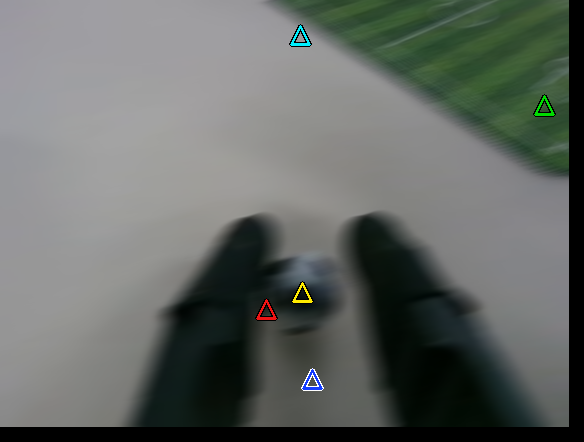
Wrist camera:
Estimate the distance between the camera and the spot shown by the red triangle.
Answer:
4.0 in from the camera.
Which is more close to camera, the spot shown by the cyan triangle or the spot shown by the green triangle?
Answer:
The spot shown by the green triangle is the nearer one.
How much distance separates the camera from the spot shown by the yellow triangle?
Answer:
I'd say 3.8 in.
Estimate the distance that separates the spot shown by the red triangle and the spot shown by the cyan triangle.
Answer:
Somewhere around 7.0 in.
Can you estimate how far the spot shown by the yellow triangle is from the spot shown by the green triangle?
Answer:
~6.9 in
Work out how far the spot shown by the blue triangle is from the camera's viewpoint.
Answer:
Depth: 3.5 in.
